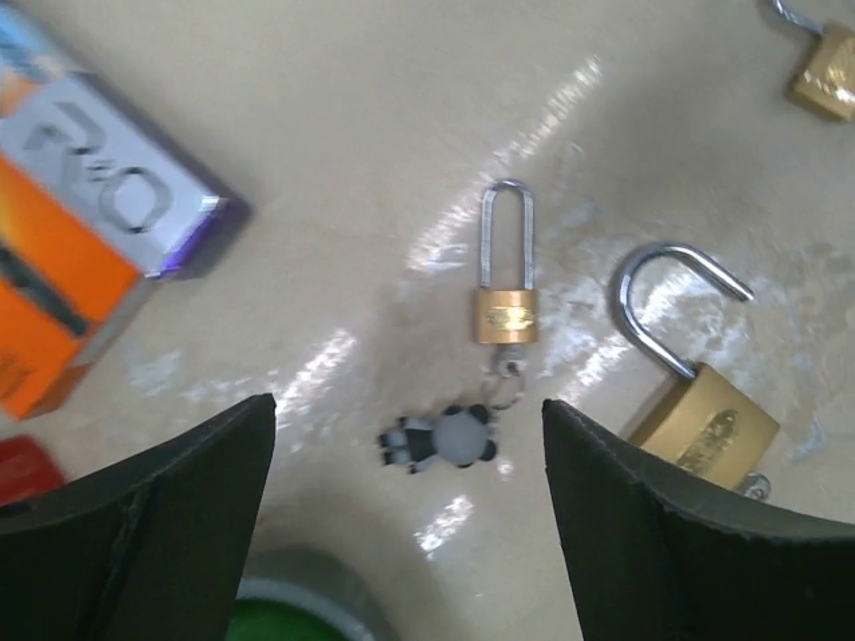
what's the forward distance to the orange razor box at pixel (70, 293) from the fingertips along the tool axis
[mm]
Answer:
Roughly 91 millimeters.
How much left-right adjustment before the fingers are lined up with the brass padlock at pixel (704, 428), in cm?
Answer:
13.9 centimeters right.
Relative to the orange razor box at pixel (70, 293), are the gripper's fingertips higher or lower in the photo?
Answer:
Lower.
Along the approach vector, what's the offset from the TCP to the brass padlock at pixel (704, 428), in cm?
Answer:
Roughly 4.9 centimeters.
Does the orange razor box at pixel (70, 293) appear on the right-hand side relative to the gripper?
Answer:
Nope.
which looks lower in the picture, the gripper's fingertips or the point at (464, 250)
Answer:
The gripper's fingertips.
